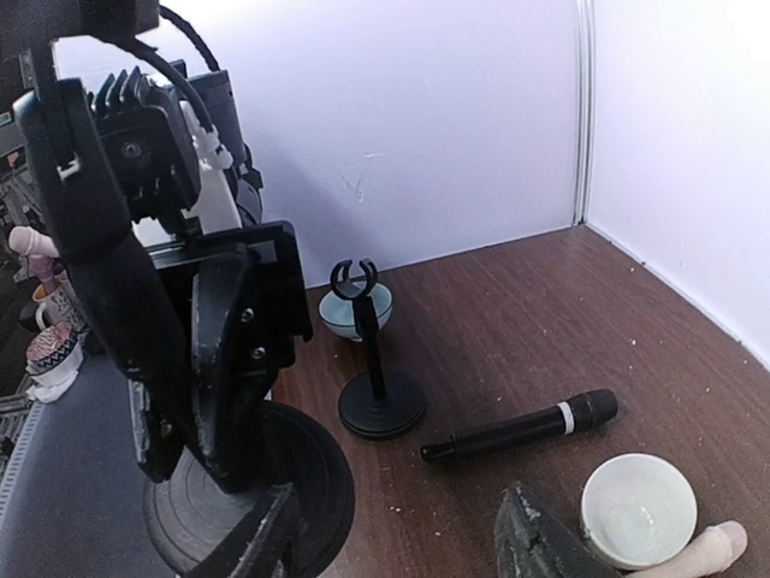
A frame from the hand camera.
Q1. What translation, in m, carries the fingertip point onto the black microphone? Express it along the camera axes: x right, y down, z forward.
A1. (0.220, 0.086, 0.321)

